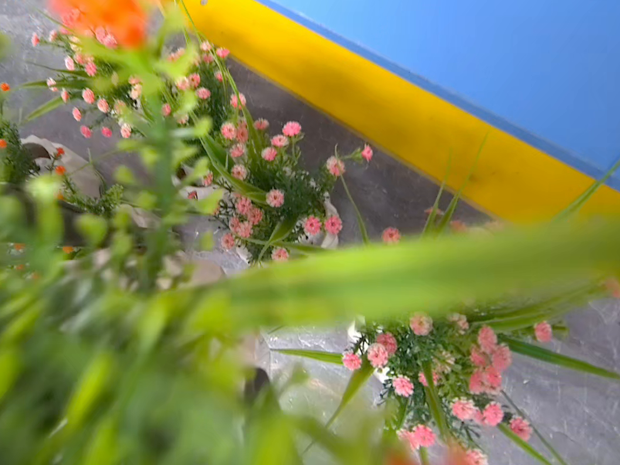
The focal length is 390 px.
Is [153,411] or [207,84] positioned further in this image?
[207,84]

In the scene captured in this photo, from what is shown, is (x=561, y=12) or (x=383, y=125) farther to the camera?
(x=383, y=125)

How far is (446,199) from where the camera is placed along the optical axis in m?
0.409

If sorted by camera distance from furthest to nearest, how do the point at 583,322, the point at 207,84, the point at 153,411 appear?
the point at 583,322, the point at 207,84, the point at 153,411

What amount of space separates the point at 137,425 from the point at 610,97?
30.0 centimetres

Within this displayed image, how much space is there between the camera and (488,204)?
15.78 inches

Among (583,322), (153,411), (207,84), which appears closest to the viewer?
(153,411)

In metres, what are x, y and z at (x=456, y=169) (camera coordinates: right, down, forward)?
(0.125, -0.057, 0.404)

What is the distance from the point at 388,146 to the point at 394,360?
0.225 meters

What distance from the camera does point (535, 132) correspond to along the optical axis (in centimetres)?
27.0

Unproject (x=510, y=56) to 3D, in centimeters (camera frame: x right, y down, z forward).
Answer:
(11.9, -10.4, 27.7)

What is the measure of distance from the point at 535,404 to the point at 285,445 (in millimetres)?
361

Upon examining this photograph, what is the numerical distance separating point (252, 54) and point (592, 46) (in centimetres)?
28.3

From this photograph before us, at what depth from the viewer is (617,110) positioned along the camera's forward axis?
0.270 m

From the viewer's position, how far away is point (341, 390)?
38.4 cm

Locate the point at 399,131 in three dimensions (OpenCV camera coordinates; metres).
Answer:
(0.081, -0.094, 0.411)

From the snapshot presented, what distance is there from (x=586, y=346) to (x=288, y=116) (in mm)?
304

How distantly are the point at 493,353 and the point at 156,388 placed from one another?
16.0 centimetres

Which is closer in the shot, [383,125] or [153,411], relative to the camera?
[153,411]

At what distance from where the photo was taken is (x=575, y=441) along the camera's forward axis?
1.248 feet

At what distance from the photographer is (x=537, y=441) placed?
380 millimetres

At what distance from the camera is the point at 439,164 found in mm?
406

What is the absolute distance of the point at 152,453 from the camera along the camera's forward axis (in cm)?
7.2
